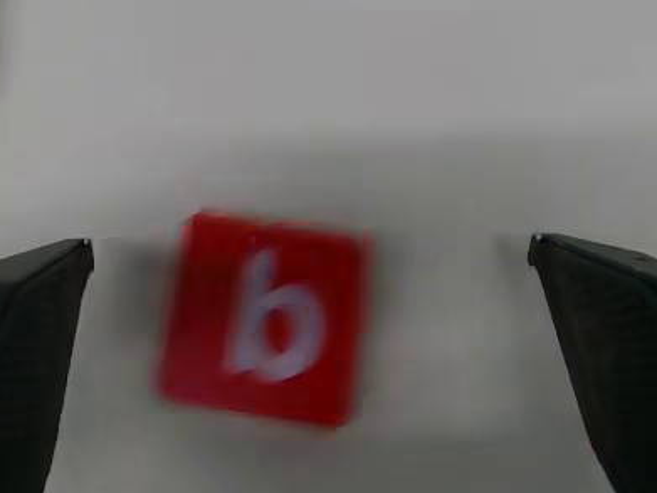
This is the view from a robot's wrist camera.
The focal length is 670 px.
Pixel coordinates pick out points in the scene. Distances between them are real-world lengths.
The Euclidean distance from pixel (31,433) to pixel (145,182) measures 0.06 metres.
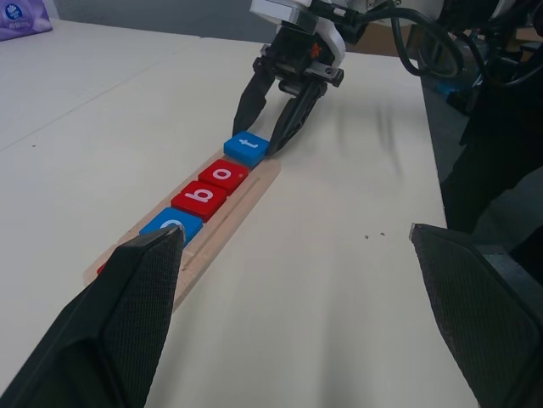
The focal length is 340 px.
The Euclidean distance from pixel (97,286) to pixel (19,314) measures 0.15 metres.
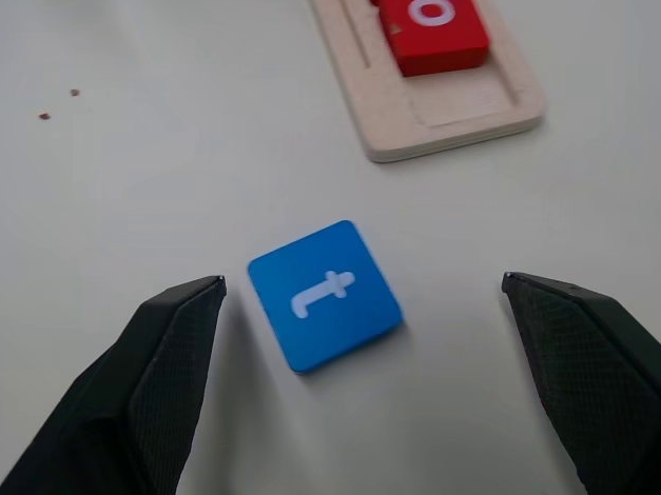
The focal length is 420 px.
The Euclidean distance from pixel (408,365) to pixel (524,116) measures 0.09 metres.
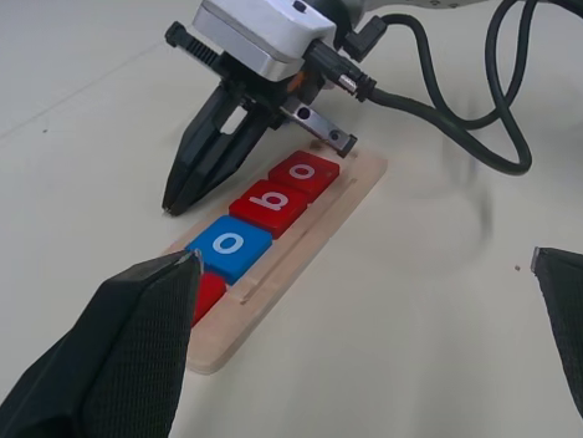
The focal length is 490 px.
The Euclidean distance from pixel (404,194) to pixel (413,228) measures 0.03 metres.
